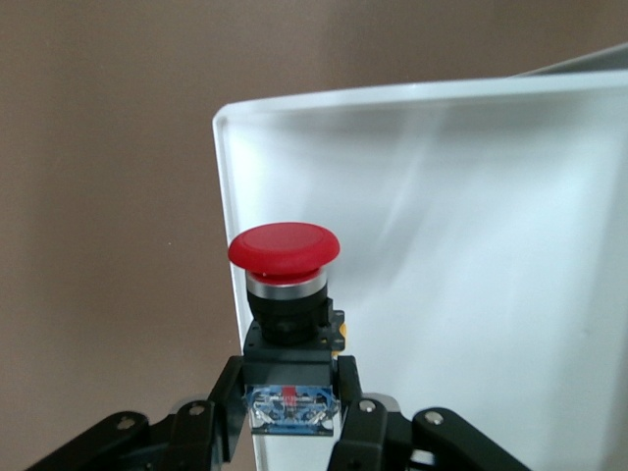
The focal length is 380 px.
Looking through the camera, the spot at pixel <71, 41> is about 30.1 centimeters away.
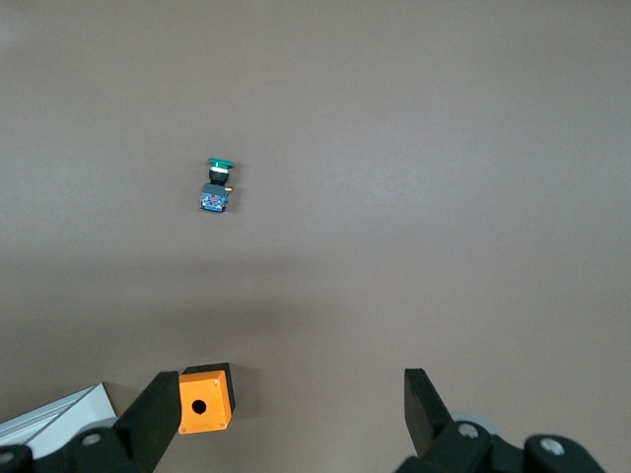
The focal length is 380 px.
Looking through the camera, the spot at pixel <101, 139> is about 59.5 centimeters away.
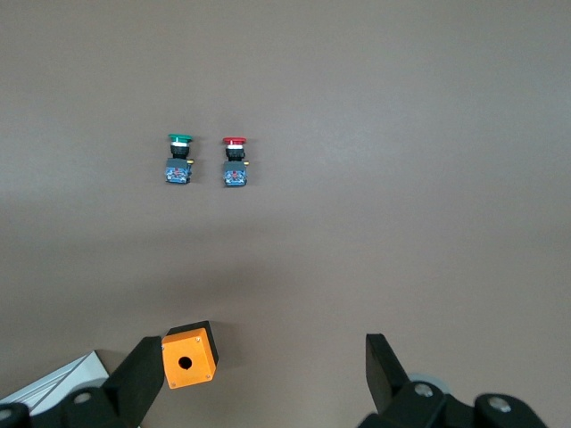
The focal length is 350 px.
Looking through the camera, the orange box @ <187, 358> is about 56.1 centimeters away.
